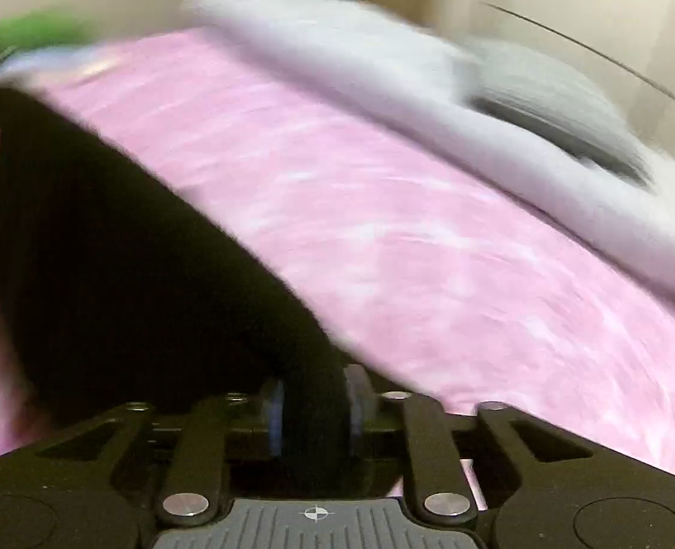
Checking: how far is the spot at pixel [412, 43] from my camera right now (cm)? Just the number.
106.5
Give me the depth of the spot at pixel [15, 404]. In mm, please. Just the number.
275
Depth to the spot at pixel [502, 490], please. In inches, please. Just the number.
2.6
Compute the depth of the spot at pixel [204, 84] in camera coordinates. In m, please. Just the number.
0.849
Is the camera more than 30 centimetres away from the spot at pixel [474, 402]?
Yep.
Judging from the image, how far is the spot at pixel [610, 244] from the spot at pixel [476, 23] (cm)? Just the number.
170.8
